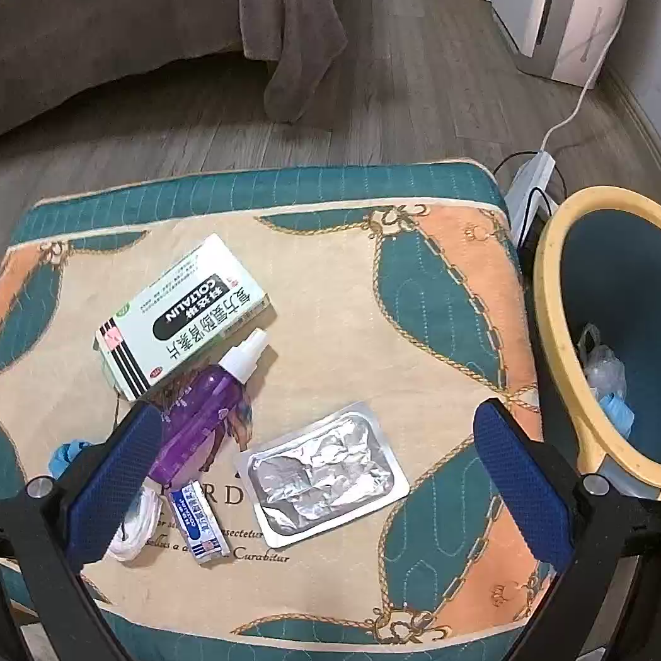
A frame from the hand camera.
Input: For a person standing where the camera is and facing the same way, which hand, right or left, is farther from the white appliance at (541,13)?
Output: left
Input: If the arm must grab whichever item is horizontally nearer the right edge of the image, which does it take, the white appliance at (541,13) or the foil blister pack at (327,474)?
Output: the white appliance
Input: Which arrow key, left or right, moves a cursor on this image from the foil blister pack at (327,474) toward the purple spray bottle at (212,394)?
Output: left
Input: Would someone who claims the purple spray bottle at (212,394) lies right of the image centre be mistaken?
Output: yes
